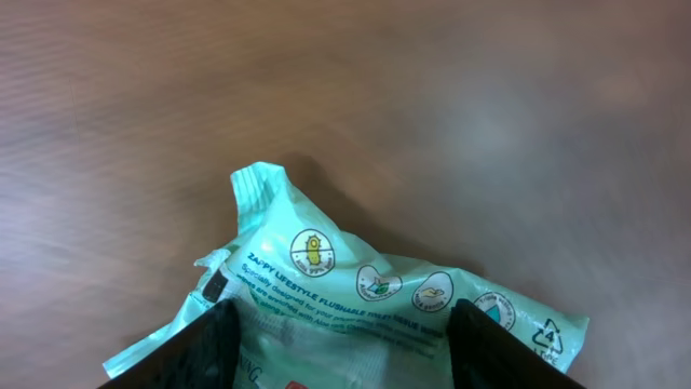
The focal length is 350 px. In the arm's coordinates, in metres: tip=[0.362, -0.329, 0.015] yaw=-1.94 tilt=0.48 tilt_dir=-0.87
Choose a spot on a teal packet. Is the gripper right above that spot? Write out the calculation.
Teal packet: pixel (343, 306)
Spot straight below the gripper: (342, 319)
Offset right in the picture ≈ -0.001 m
Offset up in the picture ≈ 0.005 m
Picture right, in the arm's axes = (cos(yaw), sin(yaw)) = (cos(-1.94), sin(-1.94)) = (-0.361, -0.933)
Picture up, in the arm's axes = (-sin(yaw), cos(yaw)) = (0.933, -0.361)
Move = offset right × picture right + offset up × picture up = -0.001 × (-0.361, -0.933) + 0.005 × (0.933, -0.361) = (0.005, -0.001) m
New position = tip + move = (0.362, -0.329) + (0.005, -0.001) = (0.367, -0.330) m
Length of the move = √(0.005² + (-0.001)²) = 0.005 m
Lined up (within 0.02 m)? 0.005 < 0.02, so yes
